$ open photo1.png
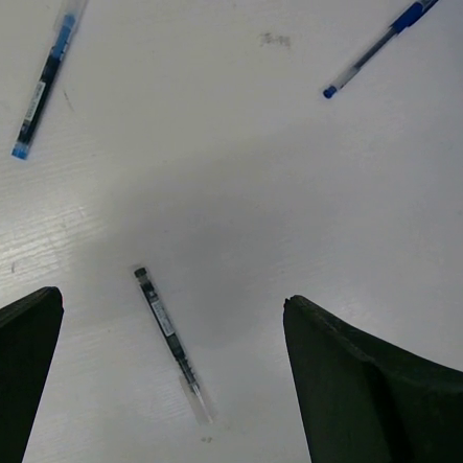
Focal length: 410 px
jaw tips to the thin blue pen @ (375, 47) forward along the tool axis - 27.8 centimeters.
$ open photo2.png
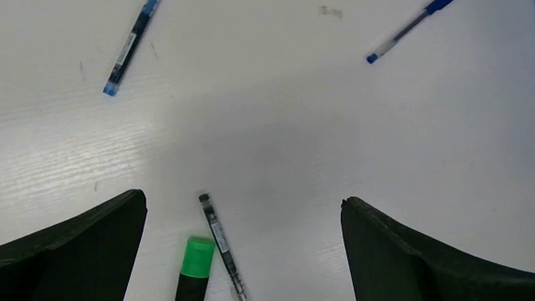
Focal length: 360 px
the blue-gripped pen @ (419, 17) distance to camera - 37.3 centimeters.
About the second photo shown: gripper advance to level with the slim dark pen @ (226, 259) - 6.4 centimeters.
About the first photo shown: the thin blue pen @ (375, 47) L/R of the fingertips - Right.
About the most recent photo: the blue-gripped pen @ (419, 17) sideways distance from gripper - 17.3 centimeters to the right.
